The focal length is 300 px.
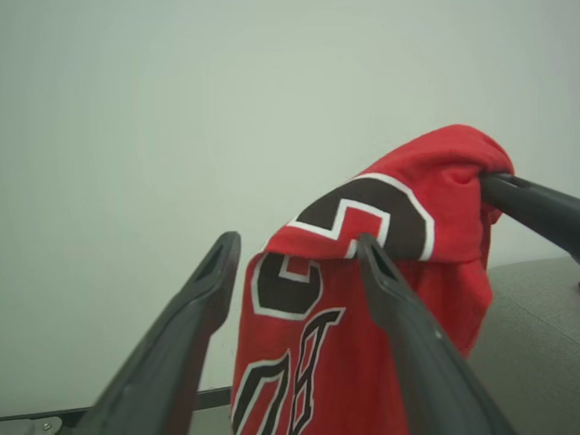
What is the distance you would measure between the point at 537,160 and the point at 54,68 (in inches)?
36.58

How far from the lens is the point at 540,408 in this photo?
0.435 meters

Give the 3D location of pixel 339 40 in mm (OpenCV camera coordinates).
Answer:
(81, -287, 479)

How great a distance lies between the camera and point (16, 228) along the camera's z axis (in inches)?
17.92

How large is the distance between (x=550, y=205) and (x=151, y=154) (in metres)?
0.497

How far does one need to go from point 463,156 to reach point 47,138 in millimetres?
545

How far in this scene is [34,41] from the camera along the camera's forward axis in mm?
394

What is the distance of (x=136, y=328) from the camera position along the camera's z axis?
54.9cm

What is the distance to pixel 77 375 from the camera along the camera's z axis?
0.547 metres

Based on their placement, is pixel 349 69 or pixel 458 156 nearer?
pixel 458 156

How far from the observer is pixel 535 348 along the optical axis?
1.505 feet

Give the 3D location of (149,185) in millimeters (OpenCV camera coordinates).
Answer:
(-232, -53, 486)

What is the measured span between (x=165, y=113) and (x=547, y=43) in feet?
2.370

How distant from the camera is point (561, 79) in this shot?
1.890 feet

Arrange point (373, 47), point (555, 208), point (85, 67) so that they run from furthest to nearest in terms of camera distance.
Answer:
point (373, 47), point (85, 67), point (555, 208)

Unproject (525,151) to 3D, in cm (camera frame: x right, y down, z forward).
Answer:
(52.2, -14.6, 62.4)

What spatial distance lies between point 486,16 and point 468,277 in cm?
60.5

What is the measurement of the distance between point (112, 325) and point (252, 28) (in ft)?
1.873

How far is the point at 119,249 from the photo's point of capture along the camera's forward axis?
1.648 ft

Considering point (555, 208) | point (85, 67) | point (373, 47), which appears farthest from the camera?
point (373, 47)

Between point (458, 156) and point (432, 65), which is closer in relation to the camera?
point (458, 156)

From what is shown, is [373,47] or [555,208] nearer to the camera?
[555,208]

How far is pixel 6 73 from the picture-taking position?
15.64 inches
